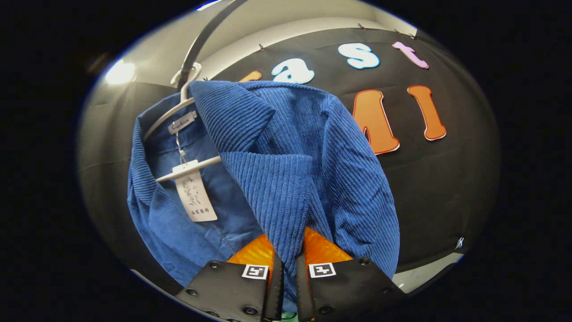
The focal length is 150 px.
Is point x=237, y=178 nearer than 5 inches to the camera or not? yes
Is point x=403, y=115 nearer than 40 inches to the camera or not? yes
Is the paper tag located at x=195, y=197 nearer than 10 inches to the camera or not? yes
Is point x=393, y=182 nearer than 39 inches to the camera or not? yes
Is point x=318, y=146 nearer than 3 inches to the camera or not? no
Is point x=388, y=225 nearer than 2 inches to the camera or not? no
